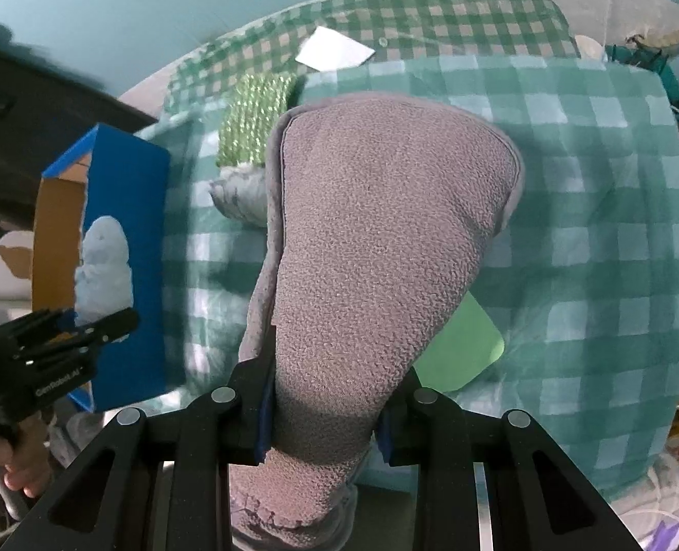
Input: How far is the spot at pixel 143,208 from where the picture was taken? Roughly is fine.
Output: 0.30 m
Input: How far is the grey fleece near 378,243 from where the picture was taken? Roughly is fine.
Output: 0.09 m
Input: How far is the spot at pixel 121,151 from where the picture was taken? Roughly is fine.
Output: 0.26 m
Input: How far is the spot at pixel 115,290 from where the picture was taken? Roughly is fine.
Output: 0.21 m
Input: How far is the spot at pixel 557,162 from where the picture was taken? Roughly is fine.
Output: 0.20 m
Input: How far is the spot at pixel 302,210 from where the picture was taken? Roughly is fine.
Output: 0.10 m
